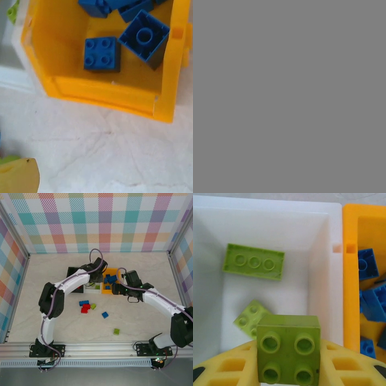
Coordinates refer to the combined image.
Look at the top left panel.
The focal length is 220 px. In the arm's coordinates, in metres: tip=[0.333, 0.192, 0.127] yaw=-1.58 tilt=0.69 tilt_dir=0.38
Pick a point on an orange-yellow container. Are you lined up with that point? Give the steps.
Orange-yellow container: pixel (112, 95)
Spot straight below the gripper: (160, 145)
Error right in the image ≈ -0.031 m
Error up in the image ≈ 0.043 m
Image right, in the arm's axes = (cos(yaw), sin(yaw)) = (cos(-1.58), sin(-1.58)) = (-0.009, -1.000)
Image up, in the arm's axes = (-sin(yaw), cos(yaw)) = (1.000, -0.009)
Move = error right * image right + error up * image up = -0.031 * (-0.009, -1.000) + 0.043 * (1.000, -0.009) = (0.043, 0.031) m
New position = tip + move = (0.333, 0.192) + (0.043, 0.031) = (0.376, 0.223) m
Distance to move = sqrt(0.043^2 + 0.031^2) = 0.053 m
Lined up (within 0.02 m)? 0.053 >= 0.02, so no
